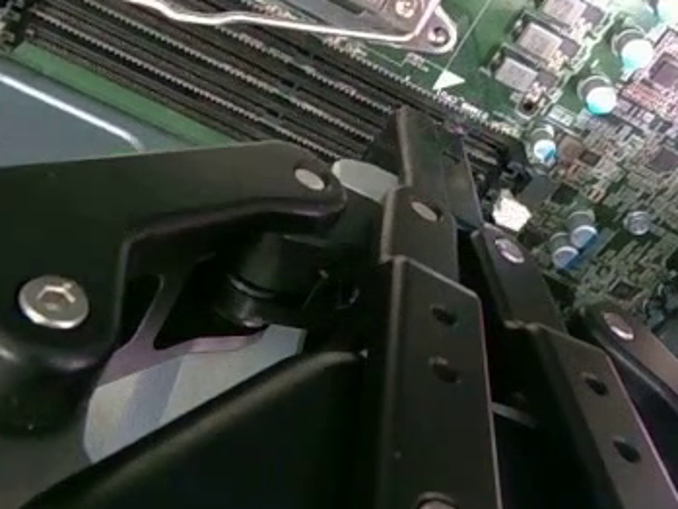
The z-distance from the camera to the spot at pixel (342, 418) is eight centimetres.
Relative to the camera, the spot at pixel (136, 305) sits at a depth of ten centimetres.
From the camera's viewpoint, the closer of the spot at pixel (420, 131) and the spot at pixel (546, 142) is the spot at pixel (420, 131).
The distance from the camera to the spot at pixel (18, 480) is seven centimetres.
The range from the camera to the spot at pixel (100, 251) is eight centimetres.
